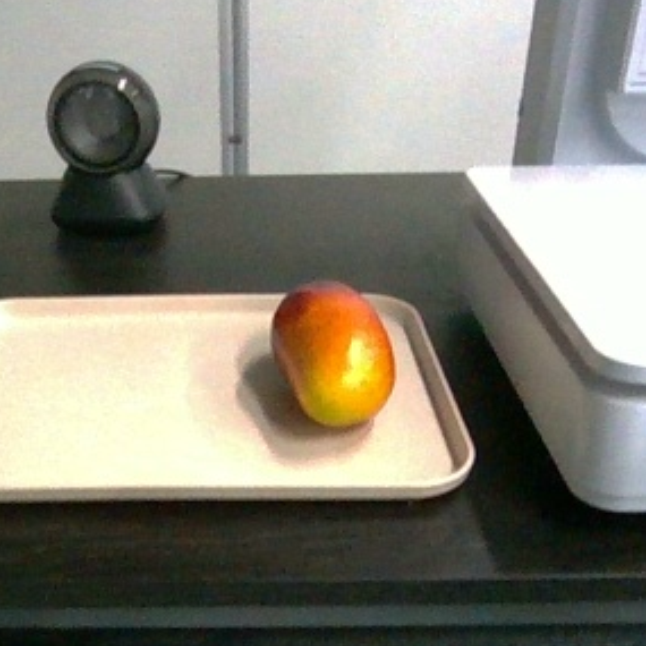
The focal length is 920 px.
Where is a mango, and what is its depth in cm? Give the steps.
Pixel: (329, 336)
Endpoints: (285, 380), (382, 326)
Size in pixels = sqrt((382 - 285)^2 + (380 - 326)^2) = 111 px
Actual size: about 5.9 cm
Distance from the camera = focal length * actual size / size in pixels = 920 * 5.9 / 111 = 48.9 cm
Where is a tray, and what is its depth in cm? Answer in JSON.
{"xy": [53, 395], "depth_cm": 52.8}
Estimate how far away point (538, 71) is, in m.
0.70
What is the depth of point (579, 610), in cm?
39.1
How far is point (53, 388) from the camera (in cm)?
53.7
